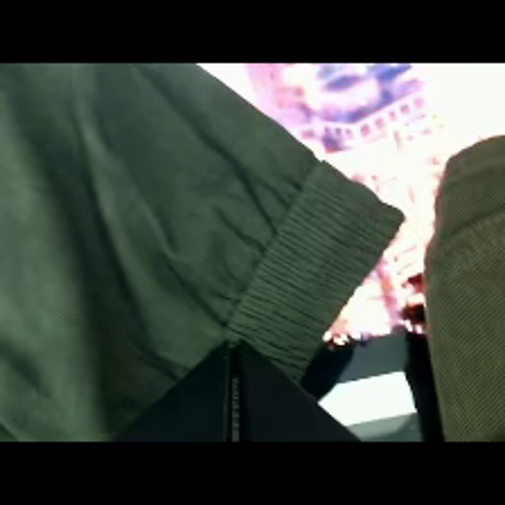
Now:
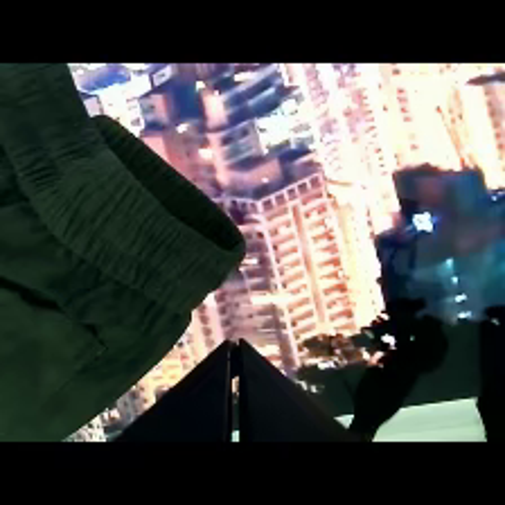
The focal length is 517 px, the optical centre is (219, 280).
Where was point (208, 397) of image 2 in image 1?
on the gripper
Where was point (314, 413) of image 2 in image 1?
on the gripper
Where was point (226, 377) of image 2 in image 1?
on the gripper
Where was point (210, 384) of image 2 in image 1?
on the gripper
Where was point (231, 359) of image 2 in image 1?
on the gripper
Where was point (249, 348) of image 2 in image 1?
on the gripper
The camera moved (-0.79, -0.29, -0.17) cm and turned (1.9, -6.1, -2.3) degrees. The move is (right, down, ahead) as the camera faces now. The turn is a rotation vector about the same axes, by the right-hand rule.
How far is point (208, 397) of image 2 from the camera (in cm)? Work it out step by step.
Same point in image 1: it moves with the camera, so can't triangulate
Estimated depth ≈ 14.2 cm
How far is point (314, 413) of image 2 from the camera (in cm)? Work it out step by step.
Same point in image 1: it moves with the camera, so can't triangulate
Estimated depth ≈ 14.2 cm
